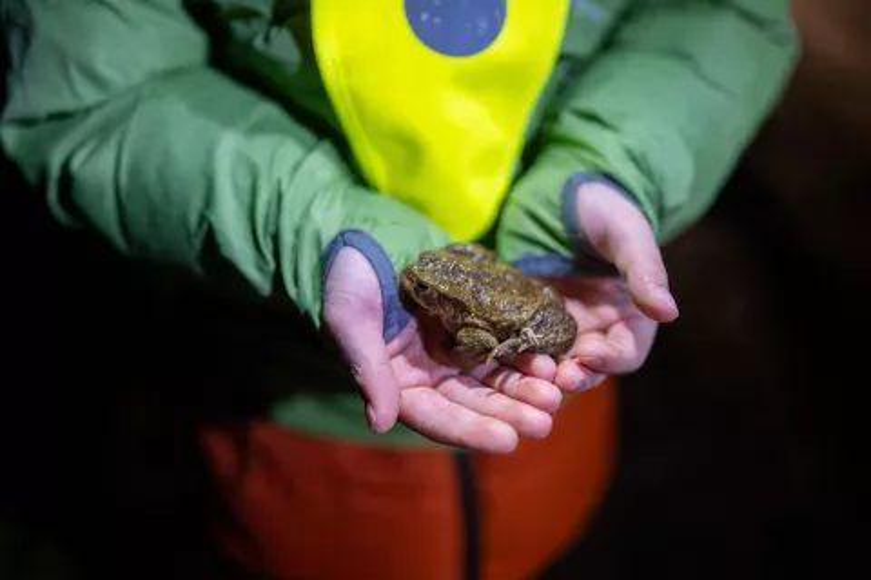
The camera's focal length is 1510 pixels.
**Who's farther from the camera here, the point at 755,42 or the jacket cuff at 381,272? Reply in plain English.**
That's the point at 755,42.

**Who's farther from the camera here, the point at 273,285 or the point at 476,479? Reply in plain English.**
That's the point at 476,479.

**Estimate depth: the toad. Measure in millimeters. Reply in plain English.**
Roughly 672 mm from the viewpoint.

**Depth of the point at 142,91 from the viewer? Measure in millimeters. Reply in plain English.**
Somewhere near 672 mm.

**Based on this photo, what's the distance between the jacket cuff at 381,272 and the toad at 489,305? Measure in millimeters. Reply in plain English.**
About 73 mm.

